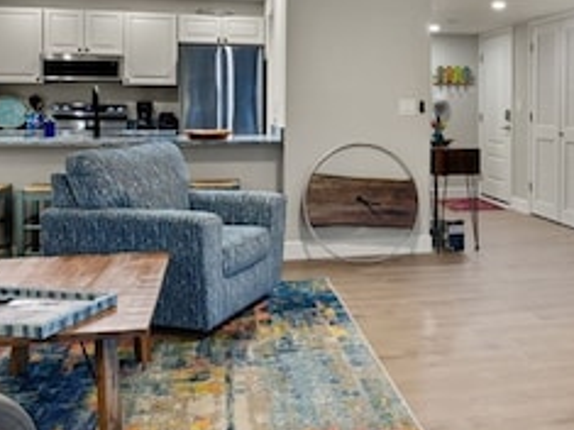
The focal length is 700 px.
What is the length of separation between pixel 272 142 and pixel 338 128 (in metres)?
0.51

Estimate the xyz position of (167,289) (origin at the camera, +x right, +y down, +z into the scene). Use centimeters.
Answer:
(-54, 33, 352)

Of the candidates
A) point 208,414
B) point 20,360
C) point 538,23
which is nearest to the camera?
point 208,414

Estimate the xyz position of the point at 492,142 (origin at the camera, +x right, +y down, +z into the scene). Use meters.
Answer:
(2.57, -0.90, 8.38)

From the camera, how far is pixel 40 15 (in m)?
7.09

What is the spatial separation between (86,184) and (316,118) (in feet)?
6.93

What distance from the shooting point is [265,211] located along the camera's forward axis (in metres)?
4.12

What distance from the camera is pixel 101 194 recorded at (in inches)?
143

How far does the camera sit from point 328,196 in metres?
5.28

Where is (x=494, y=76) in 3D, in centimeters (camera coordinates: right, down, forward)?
(256, -169, 816)

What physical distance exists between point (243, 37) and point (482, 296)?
4.18m

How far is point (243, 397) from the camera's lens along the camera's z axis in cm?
287

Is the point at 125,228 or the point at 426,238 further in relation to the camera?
the point at 426,238

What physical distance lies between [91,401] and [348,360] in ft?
3.44

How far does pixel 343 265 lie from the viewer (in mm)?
5173

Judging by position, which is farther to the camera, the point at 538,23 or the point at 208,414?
the point at 538,23

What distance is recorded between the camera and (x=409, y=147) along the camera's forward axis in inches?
212

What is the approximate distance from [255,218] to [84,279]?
4.48 ft

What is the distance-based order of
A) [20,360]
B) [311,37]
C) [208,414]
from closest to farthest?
1. [208,414]
2. [20,360]
3. [311,37]

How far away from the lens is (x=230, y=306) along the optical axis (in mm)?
3670

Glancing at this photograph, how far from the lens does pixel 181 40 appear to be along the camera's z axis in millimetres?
7179

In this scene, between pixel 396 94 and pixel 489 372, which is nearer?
pixel 489 372

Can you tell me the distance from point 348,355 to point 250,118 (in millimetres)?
4339
